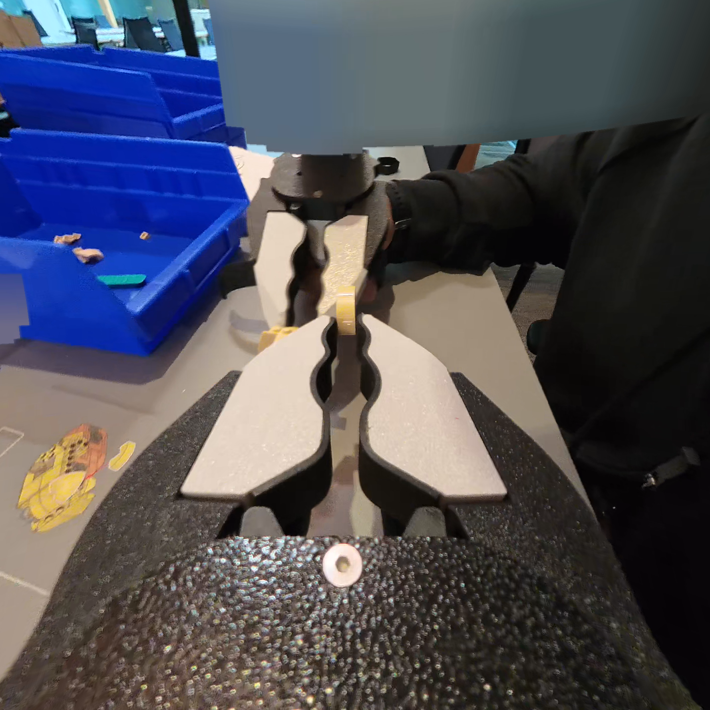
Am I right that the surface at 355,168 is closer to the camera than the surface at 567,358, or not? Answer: Yes
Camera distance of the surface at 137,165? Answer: About 33.1 centimeters
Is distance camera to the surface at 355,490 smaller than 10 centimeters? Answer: No
